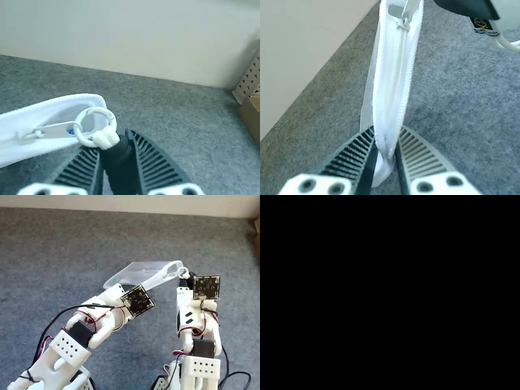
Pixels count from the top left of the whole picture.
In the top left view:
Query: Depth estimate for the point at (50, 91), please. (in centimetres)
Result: 37.3 cm.
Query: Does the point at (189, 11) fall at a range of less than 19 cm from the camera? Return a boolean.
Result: False
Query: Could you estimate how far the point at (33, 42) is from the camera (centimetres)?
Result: 42.7 cm.
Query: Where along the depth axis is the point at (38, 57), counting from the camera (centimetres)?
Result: 44.8 cm.
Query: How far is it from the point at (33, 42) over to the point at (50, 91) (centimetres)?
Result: 14.4 cm.
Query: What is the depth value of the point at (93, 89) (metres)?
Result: 0.402 m.
